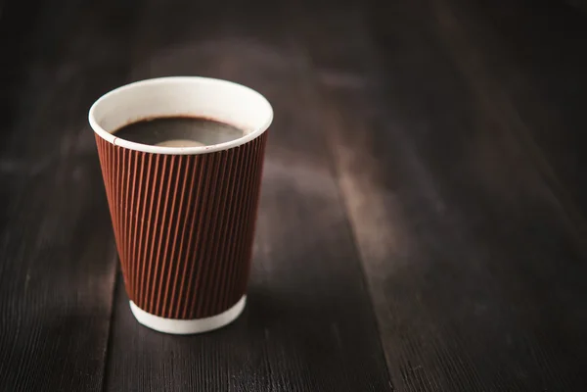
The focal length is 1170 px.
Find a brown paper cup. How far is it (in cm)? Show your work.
Position in the image: (183, 201)
Edge pixels: (179, 77), (189, 332)
Size in the image = √((189 - 179)² + (332 - 77)²) = 255 px
Real size ≈ 12.2 cm
Depth = focal length × real size / size in the image = 1170 × 12.2 / 255 = 56.0 cm
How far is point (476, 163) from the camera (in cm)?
76.7
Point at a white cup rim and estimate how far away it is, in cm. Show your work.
Position in the image: (168, 84)
Edge pixels: (88, 114), (272, 110)
Size in the image = √((272 - 88)² + (114 - 110)²) = 184 px
Real size ≈ 9.1 cm
Depth = focal length × real size / size in the image = 1170 × 9.1 / 184 = 57.9 cm
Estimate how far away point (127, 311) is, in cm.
59.5
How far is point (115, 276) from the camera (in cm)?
62.2
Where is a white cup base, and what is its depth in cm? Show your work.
Position in the image: (188, 323)
Edge pixels: (137, 320), (240, 314)
Size in the image = √((240 - 137)² + (320 - 314)²) = 103 px
Real size ≈ 5.1 cm
Depth = focal length × real size / size in the image = 1170 × 5.1 / 103 = 57.9 cm
